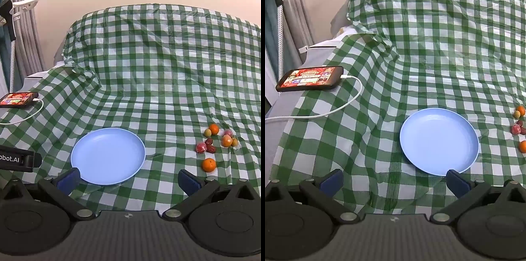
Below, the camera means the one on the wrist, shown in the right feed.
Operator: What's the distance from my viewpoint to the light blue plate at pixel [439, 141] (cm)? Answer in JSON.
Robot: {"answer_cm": 38.2}
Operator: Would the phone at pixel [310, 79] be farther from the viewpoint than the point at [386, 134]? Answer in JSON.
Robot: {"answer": false}
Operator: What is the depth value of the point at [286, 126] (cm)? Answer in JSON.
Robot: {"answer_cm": 22.2}
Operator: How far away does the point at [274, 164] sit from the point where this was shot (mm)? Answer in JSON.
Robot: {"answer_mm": 179}
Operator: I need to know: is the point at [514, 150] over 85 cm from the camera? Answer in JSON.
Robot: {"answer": false}
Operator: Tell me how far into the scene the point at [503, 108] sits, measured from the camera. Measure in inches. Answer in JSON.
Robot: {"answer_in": 17.6}
